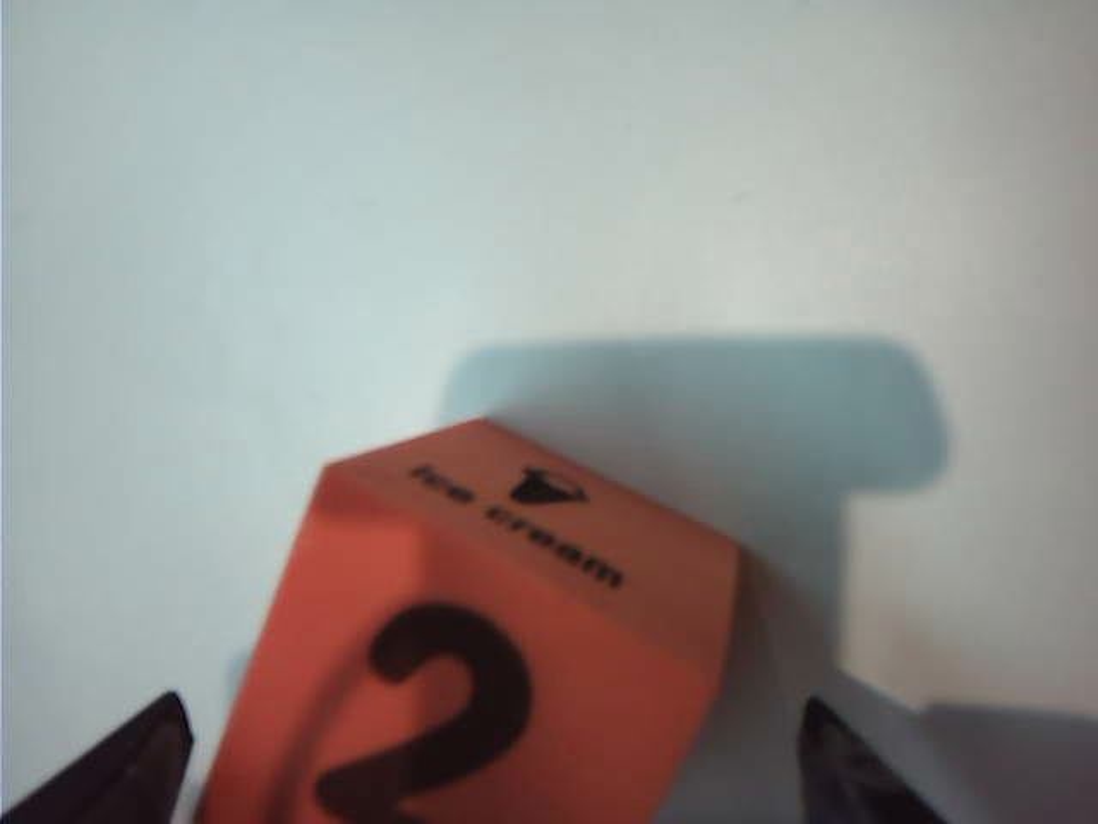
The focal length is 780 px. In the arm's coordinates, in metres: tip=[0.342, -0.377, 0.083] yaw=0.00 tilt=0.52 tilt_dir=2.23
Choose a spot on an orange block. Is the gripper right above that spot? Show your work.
Orange block: pixel (493, 642)
Where the gripper would land: (487, 726)
Error right in the picture ≈ 0.003 m
Error up in the picture ≈ 0.014 m
Picture right, in the arm's axes = (cos(yaw), sin(yaw)) = (cos(0.00), sin(0.00)) = (1.000, 0.000)
Picture up, in the arm's axes = (-sin(yaw), cos(yaw)) = (0.000, 1.000)
Move = error right · picture right + error up · picture up = 0.003 · (1.000, 0.000) + 0.014 · (0.000, 1.000) = (0.003, 0.014) m
Goal = tip + move = (0.342, -0.377) + (0.003, 0.014) = (0.345, -0.363) m
Distance to move = √(0.003² + 0.014²) = 0.014 m
Lined up (within 0.02 m)? 0.014 < 0.02, so yes
